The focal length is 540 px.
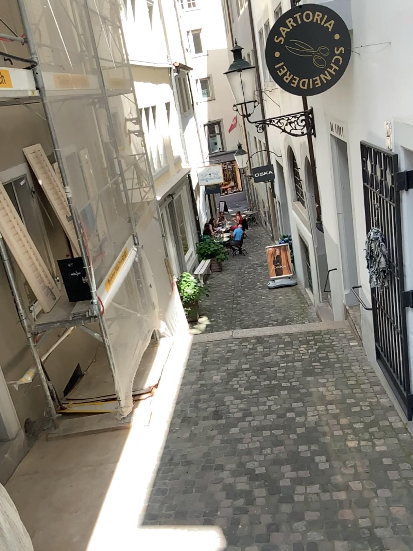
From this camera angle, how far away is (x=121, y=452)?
478cm

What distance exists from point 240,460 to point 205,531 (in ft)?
2.97

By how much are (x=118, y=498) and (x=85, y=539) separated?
17.8 inches

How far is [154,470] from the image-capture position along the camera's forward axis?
4.39 meters

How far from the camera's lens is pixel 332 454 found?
166 inches

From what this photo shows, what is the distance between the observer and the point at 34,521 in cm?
395

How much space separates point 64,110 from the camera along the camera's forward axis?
488 cm

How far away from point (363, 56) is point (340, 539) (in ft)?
10.7

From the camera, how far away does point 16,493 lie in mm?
4363

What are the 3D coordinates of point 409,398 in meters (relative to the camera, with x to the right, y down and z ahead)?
(1.58, 0.96, 4.20)

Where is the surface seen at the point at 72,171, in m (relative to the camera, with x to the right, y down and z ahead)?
(-1.19, -0.92, 4.85)

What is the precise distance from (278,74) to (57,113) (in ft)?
6.50

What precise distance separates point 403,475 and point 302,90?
284cm

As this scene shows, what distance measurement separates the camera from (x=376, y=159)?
4217 millimetres

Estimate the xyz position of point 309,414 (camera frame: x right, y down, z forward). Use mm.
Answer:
(944, 1268, 4925)

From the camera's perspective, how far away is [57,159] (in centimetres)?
472

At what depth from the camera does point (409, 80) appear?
9.83 feet
